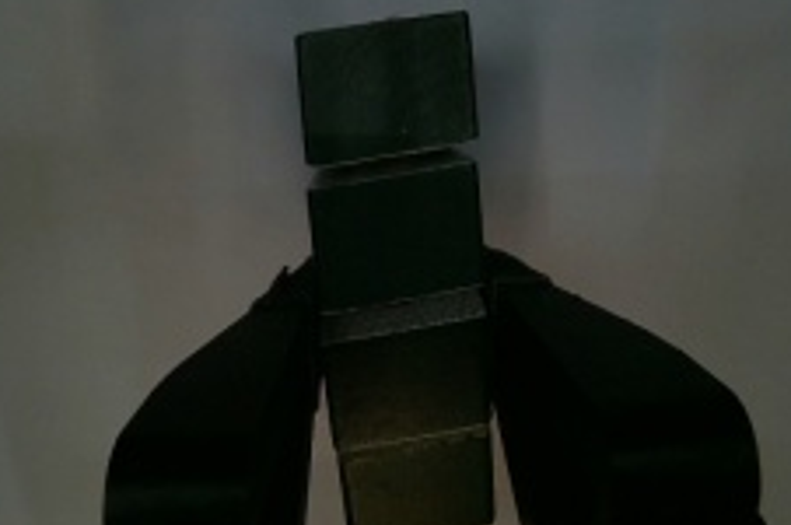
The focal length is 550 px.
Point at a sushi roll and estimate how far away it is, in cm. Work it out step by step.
Pixel: (393, 99)
Edges: (302, 98), (473, 80)
Span in the image = sqrt((473 - 302)**2 + (98 - 80)**2) = 172 px
True span ~ 3.0 cm
Distance = focal length * true span / span in the image = 550 * 3.0 / 172 = 9.6 cm
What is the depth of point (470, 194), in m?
0.10
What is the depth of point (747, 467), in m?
0.07
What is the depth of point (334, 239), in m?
0.10
